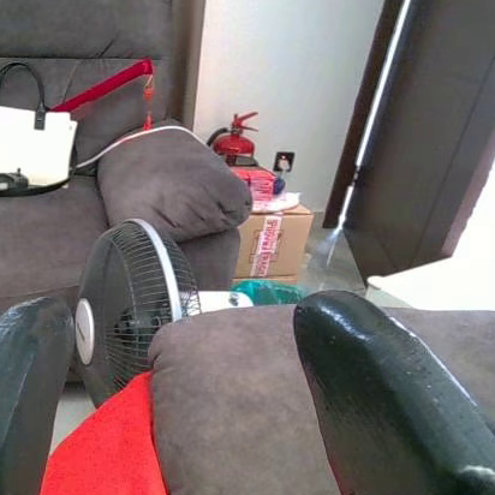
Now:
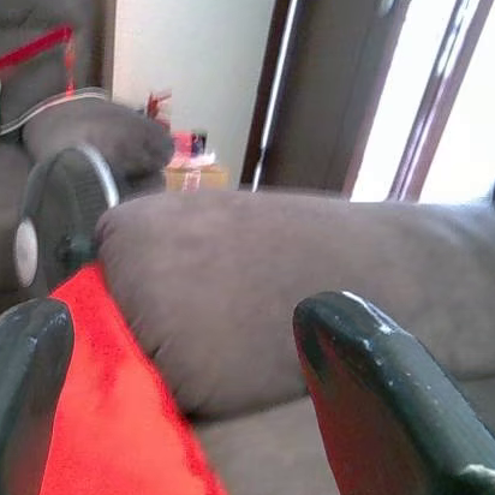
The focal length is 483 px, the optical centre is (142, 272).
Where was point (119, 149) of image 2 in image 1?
[191, 208]
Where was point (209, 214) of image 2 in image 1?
[273, 362]
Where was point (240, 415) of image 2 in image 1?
out of view
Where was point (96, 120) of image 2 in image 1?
[169, 174]
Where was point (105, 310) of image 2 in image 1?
[149, 463]
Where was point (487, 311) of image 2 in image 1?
out of view
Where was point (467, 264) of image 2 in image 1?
out of view
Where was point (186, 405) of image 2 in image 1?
out of view
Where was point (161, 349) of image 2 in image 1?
out of view
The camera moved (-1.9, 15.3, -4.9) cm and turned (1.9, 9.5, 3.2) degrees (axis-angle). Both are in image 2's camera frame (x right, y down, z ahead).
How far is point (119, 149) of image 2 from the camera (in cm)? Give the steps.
Match in image 1: (191, 208)
Lens distortion: small
With the camera's turn undone = (191, 208) rotated by (-1.9, -9.5, -3.2) degrees = (108, 224)
Shift in y = 224 - 149 = 75 px
Pixels from centre = 224 - 272 = -48 px
Depth = (focal length × move down - pixels from centre × move ahead) / shift = (483 × 15.3 - (-48) × (-4.9)) / 75 = (7389.9 - 235.2) / 75 = 7154.7 / 75 = 95.4 cm
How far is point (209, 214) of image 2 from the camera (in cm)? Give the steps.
Match in image 1: (273, 362)
Lens distortion: small
With the camera's turn undone = (273, 362) rotated by (-1.9, -9.5, -3.2) degrees = (196, 371)
Shift in y = 371 - 214 = 157 px
Pixels from centre = 371 - 272 = 99 px
Depth = (focal length × move down - pixels from centre × move ahead) / shift = (483 × 15.3 - 99 × (-4.9)) / 157 = (7389.9 - (-485.1)) / 157 = 7875 / 157 = 50.2 cm
